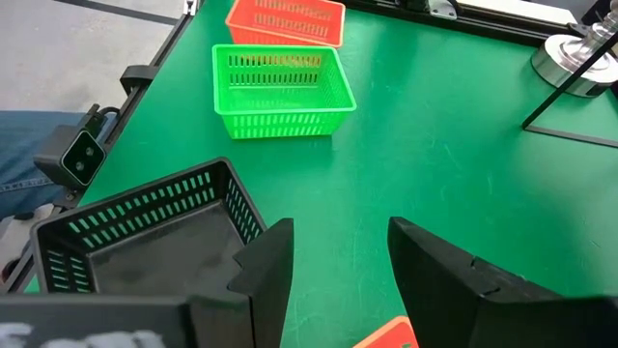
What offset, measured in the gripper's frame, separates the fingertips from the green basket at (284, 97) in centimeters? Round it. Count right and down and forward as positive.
-5, -1, 33
